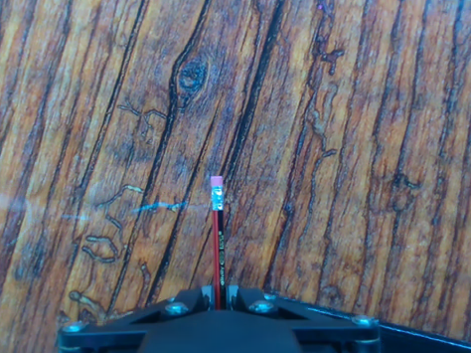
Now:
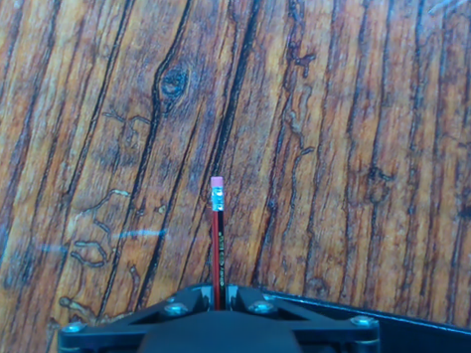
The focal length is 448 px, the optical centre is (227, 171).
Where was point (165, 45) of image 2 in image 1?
[184, 35]
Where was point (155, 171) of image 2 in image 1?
[169, 168]
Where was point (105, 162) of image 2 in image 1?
[119, 157]
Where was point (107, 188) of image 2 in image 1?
[120, 183]
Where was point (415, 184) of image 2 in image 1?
[442, 193]
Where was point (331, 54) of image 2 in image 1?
[360, 50]
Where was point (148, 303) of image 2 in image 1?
[157, 301]
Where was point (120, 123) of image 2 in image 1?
[135, 117]
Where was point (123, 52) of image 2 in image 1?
[141, 41]
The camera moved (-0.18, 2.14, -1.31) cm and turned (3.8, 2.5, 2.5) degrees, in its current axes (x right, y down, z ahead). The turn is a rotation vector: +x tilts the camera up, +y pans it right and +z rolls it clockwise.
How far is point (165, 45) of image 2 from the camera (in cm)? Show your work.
Same point in image 1: (184, 35)
Lens distortion: small
Corrected for the turn = (184, 35) rotated by (-3.8, -2.5, -2.5) degrees = (160, 69)
Parallax in y = 69 - 45 = 24 px
Pixels from centre = 69 - 171 = -102 px
Depth = (focal length · move down - pixels from centre · move ahead) / parallax = (448 · 2.14 - (-102) · (-1.31)) / 24 = (958.72 - 133.62) / 24 = 825.1 / 24 = 34.4 cm
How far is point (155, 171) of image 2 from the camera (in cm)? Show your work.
Same point in image 1: (169, 168)
Lens distortion: small
Corrected for the turn = (169, 168) rotated by (-3.8, -2.5, -2.5) degrees = (149, 201)
Parallax in y = 201 - 171 = 30 px
Pixels from centre = 201 - 171 = 30 px
Depth = (focal length · move down - pixels from centre · move ahead) / parallax = (448 · 2.14 - 30 · (-1.31)) / 30 = (958.72 - (-39.3)) / 30 = 998.02 / 30 = 33.3 cm
